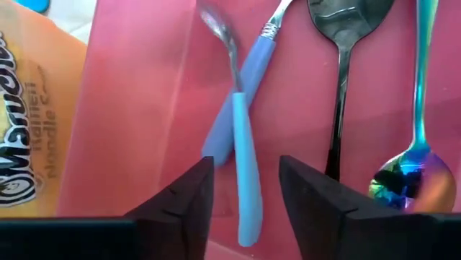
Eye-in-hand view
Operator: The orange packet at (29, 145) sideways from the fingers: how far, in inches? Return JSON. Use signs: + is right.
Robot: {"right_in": -4.4}
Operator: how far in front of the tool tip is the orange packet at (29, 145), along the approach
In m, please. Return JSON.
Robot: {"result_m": 0.011}
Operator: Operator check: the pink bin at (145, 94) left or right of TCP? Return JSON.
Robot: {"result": "left"}
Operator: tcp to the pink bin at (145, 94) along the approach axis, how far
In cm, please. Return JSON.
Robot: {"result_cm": 8.6}
